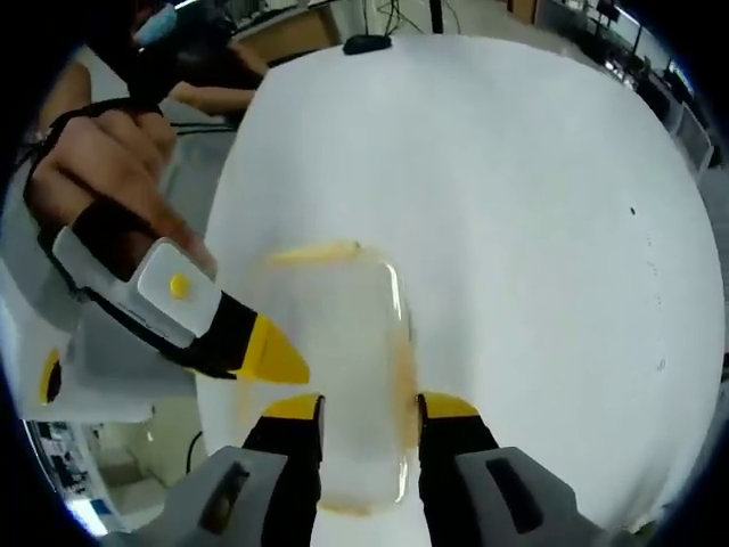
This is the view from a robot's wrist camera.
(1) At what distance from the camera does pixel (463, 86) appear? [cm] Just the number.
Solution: 24.6
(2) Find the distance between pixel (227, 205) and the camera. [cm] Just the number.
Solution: 26.9
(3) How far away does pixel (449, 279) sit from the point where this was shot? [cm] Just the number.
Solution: 19.4
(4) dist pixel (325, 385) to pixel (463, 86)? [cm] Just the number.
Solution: 41.9
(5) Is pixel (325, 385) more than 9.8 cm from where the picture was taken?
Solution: Yes
